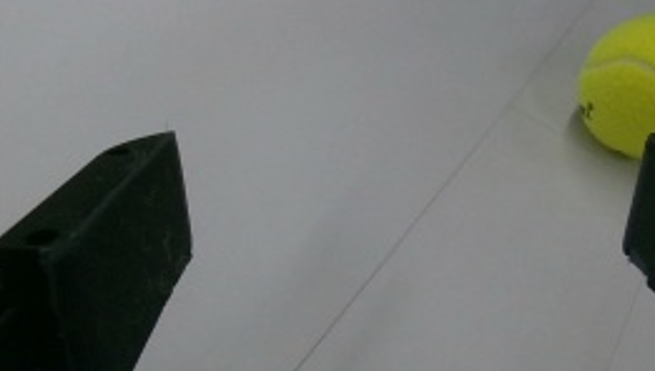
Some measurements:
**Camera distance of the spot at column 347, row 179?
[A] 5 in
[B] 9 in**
[B] 9 in

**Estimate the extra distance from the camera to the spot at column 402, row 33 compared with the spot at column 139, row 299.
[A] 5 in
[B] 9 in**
[B] 9 in

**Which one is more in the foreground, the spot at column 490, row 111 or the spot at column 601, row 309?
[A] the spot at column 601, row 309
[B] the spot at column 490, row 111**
[A] the spot at column 601, row 309

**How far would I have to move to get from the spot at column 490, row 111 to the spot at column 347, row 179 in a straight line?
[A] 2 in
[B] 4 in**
[B] 4 in

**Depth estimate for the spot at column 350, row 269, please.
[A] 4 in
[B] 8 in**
[B] 8 in

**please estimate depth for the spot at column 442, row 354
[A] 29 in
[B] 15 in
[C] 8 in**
[C] 8 in

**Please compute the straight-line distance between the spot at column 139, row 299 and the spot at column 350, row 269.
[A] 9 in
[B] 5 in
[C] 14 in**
[B] 5 in

